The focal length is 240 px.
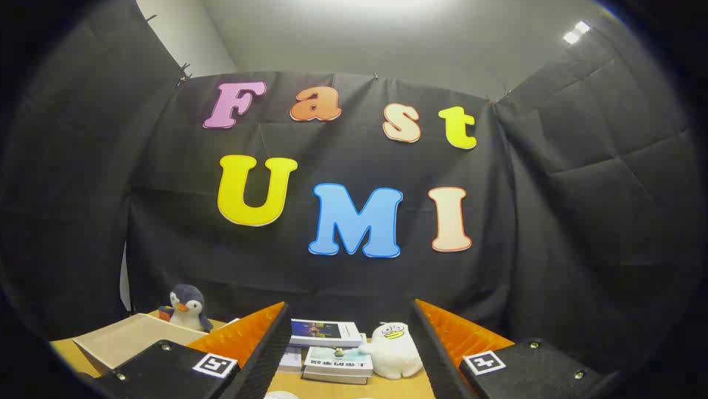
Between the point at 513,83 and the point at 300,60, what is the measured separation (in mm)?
2355

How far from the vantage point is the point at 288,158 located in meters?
1.02

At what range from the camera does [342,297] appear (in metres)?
0.89

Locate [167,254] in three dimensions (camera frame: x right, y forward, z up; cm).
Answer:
(-84.6, 83.1, -27.5)

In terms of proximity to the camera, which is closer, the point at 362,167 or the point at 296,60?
the point at 362,167

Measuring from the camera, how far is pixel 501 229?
934 millimetres

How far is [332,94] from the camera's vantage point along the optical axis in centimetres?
113.9

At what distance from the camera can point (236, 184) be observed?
96.4 cm

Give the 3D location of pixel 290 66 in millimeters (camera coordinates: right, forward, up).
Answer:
(-702, 2280, 1726)

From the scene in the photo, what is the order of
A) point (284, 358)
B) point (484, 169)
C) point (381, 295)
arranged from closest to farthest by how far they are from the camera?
point (284, 358), point (381, 295), point (484, 169)

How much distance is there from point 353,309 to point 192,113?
54.07 inches

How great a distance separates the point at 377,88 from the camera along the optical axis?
1183mm

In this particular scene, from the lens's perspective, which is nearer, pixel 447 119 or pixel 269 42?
pixel 447 119

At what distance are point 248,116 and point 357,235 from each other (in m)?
0.85

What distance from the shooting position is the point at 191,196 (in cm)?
92.1

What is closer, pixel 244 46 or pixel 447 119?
pixel 447 119

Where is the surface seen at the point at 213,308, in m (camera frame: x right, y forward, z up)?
(-0.600, 0.802, -0.524)

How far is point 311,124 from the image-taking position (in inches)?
42.47

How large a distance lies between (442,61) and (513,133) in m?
1.50

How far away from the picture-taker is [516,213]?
945mm

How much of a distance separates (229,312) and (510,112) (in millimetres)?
1823

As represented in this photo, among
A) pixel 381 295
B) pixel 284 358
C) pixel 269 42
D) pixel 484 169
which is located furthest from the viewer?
pixel 269 42

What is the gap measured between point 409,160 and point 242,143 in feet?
2.54
